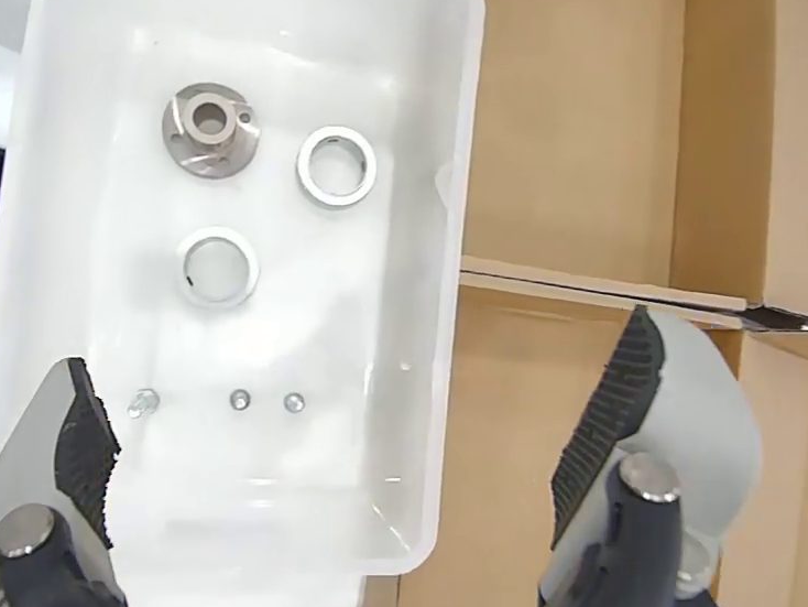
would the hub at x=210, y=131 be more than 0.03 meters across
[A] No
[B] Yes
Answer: [B] Yes
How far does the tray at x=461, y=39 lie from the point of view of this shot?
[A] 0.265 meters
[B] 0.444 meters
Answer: [A] 0.265 meters
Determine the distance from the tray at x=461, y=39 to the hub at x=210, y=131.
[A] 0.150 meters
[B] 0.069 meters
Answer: [A] 0.150 meters
